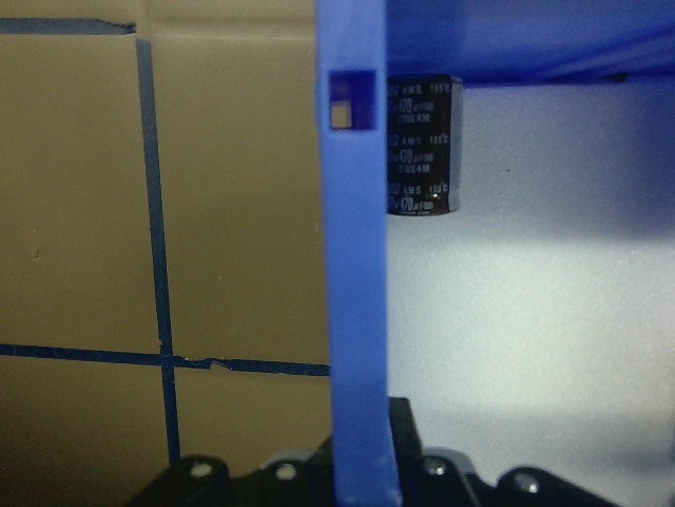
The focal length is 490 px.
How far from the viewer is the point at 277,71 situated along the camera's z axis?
32.0 cm

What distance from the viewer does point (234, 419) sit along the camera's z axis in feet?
1.268

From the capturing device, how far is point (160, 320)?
0.371 m

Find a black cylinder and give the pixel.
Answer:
(422, 144)

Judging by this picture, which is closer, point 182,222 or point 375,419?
point 375,419

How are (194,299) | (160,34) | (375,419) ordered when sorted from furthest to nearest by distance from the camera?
(194,299)
(160,34)
(375,419)

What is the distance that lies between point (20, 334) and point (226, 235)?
0.190 metres

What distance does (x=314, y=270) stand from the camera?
0.351 meters

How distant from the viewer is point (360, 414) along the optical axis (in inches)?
3.80

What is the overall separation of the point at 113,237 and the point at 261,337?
131mm

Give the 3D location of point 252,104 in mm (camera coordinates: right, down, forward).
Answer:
(-60, -99, 326)

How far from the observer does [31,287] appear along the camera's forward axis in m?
0.373

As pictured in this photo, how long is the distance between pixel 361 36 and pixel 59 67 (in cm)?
32.8

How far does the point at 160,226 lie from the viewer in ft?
1.156

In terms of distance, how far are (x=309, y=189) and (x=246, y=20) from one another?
0.115 m

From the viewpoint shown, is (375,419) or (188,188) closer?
(375,419)

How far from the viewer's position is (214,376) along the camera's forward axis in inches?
14.89

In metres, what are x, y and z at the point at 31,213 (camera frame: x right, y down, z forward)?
(-0.229, -0.029, 0.358)
